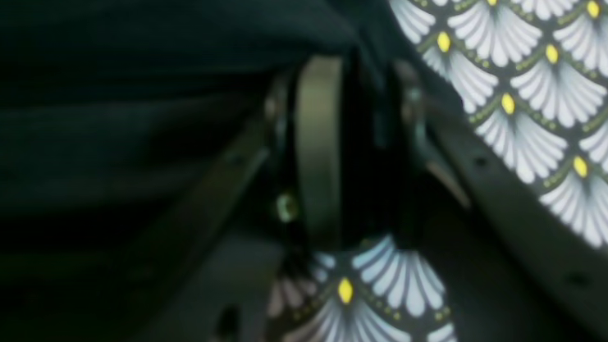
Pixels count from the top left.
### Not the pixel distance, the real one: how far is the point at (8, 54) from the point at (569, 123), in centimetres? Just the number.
16

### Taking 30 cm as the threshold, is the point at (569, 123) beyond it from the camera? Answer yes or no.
No.

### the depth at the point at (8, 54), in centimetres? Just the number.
11

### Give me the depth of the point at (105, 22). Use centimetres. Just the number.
11

